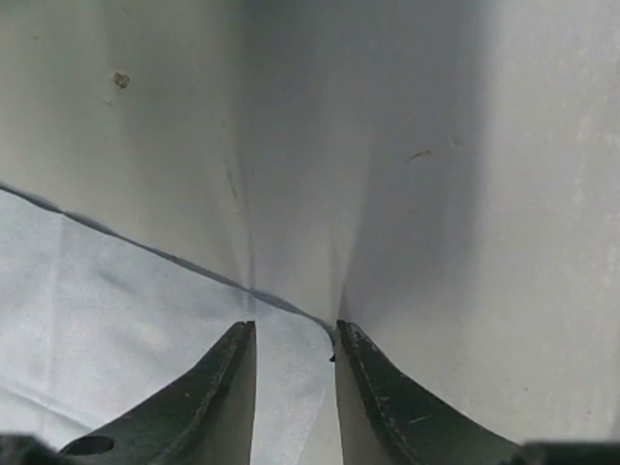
Quick one: pixel <141, 317> or pixel <403, 38>, which is farther out from the camera?
Pixel <141, 317>.
In this picture, how far from the camera is pixel <455, 274>? In cm, please.
14.0 cm.
I want to know how far pixel <403, 38> is from pixel <141, 317>. In cm, please.
10.5 cm.
